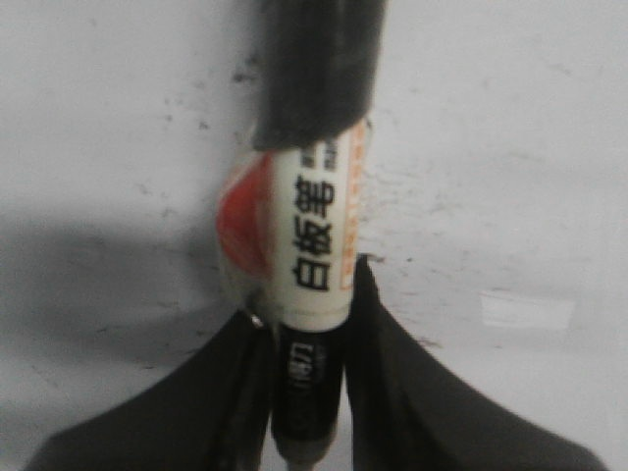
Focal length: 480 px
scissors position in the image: no scissors in view
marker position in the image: [316, 255]
